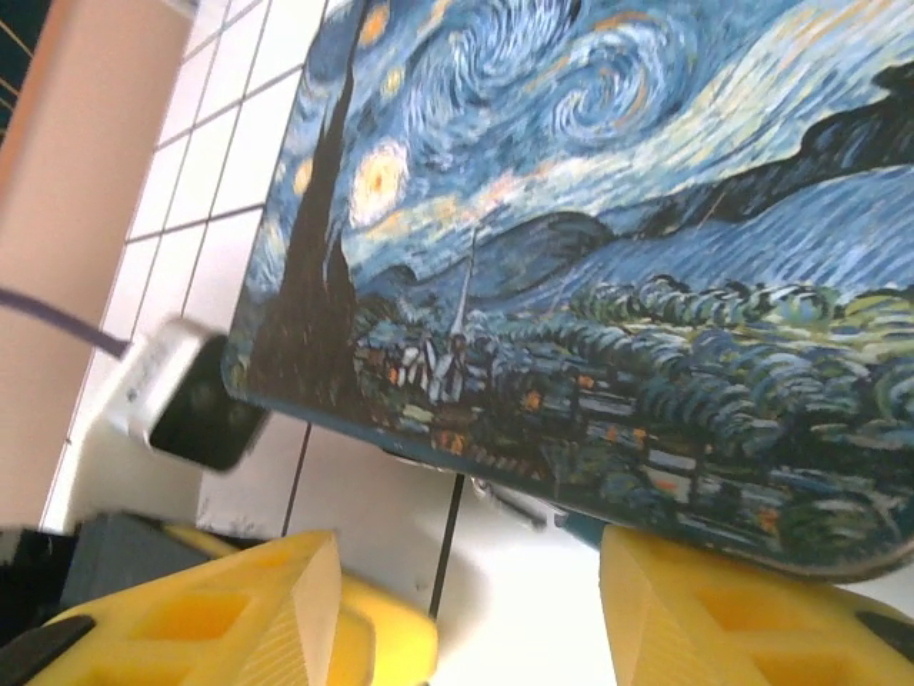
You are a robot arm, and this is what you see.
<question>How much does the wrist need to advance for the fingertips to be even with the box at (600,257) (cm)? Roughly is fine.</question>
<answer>2 centimetres</answer>
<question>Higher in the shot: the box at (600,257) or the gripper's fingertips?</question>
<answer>the box at (600,257)</answer>
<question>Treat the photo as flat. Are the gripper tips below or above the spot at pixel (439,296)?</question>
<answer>below</answer>
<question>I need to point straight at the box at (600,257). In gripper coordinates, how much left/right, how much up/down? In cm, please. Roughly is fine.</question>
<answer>right 2 centimetres, up 4 centimetres</answer>
